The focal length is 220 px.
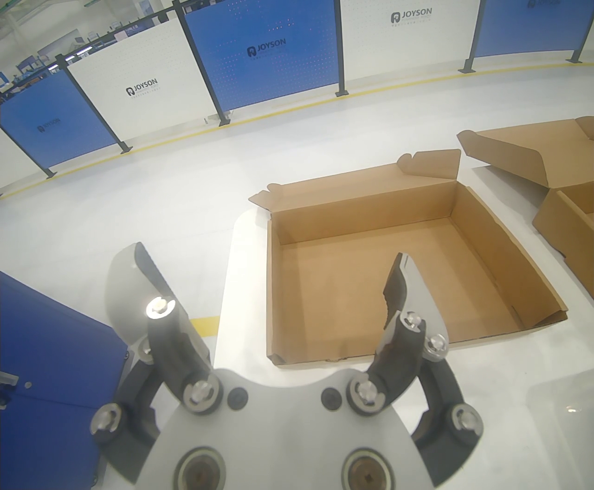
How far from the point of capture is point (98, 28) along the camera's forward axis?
7.072 ft

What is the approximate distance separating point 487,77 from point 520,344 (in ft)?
11.30

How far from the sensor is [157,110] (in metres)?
2.67

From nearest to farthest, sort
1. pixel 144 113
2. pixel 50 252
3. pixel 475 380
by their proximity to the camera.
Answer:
pixel 475 380 < pixel 50 252 < pixel 144 113

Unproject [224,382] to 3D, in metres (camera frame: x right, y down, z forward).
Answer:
(-0.018, 0.040, 0.063)

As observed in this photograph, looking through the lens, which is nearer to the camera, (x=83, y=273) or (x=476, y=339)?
(x=476, y=339)

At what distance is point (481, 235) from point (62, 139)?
14.595 ft

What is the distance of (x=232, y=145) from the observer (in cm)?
235.5

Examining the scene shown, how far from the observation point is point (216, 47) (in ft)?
7.23

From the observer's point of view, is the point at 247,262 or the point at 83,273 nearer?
the point at 247,262

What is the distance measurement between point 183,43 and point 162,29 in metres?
0.22

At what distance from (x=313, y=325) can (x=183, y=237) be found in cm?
153.3

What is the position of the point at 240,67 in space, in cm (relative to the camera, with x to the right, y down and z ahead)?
(-52.1, -195.7, 236.7)

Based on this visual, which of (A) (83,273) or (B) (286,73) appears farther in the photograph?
(B) (286,73)

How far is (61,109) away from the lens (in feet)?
8.23

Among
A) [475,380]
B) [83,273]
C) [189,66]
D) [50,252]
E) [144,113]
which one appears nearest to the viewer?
[475,380]

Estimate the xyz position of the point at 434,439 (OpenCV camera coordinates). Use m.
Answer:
(0.043, 0.057, 0.061)

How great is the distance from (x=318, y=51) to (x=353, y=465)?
3.10m

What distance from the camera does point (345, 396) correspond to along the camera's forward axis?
0.06 m

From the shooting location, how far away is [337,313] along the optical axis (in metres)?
0.31

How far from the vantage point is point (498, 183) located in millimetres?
404

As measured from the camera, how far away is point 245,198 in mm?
1727

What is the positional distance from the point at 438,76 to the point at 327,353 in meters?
3.50
